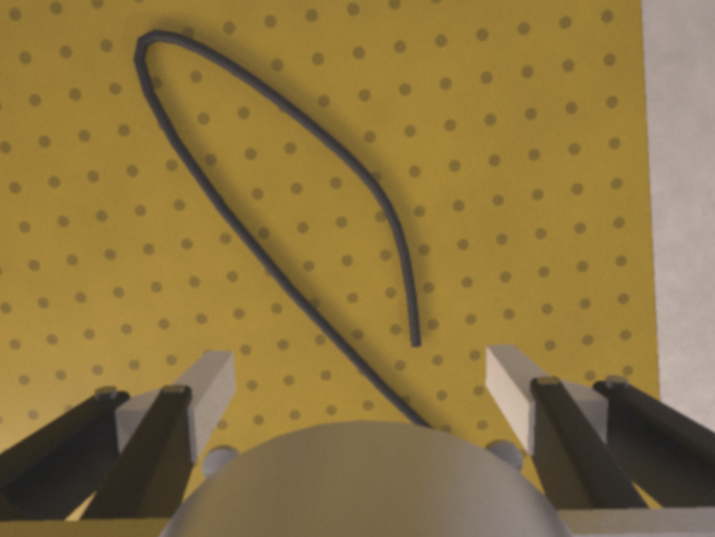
Please identify which of the spot at column 601, row 166 and the spot at column 693, row 375 is nearest the camera.
[A] the spot at column 693, row 375
[B] the spot at column 601, row 166
B
Quick one: depth of the spot at column 411, row 214?
[A] 16.9 centimeters
[B] 27.4 centimeters
B
Checking: how far is the spot at column 607, row 198 from the spot at column 345, row 114?
[A] 13.6 centimeters
[B] 25.1 centimeters
A
Give me the range from the camera to the spot at column 515, row 241.
[A] 14.2 centimeters
[B] 7.2 centimeters
[C] 27.7 centimeters
[D] 54.1 centimeters
C
how far away is the spot at column 345, row 114 from the camera in this shot
[A] 13.8 centimeters
[B] 50.8 centimeters
[C] 26.5 centimeters
[D] 97.3 centimeters
C
I'd like the distance from the camera to the spot at column 218, row 74.
[A] 26.1 centimeters
[B] 38.0 centimeters
[C] 12.4 centimeters
[D] 18.0 centimeters
A
Along the viewing direction, how far away is the spot at column 607, row 198?
[A] 118.6 centimeters
[B] 27.3 centimeters
[C] 44.6 centimeters
[D] 72.7 centimeters
B
Measure the spot at column 515, row 241 to the spot at column 411, row 214, straight line.
[A] 5.4 centimeters
[B] 36.8 centimeters
[C] 10.3 centimeters
[D] 19.4 centimeters
A
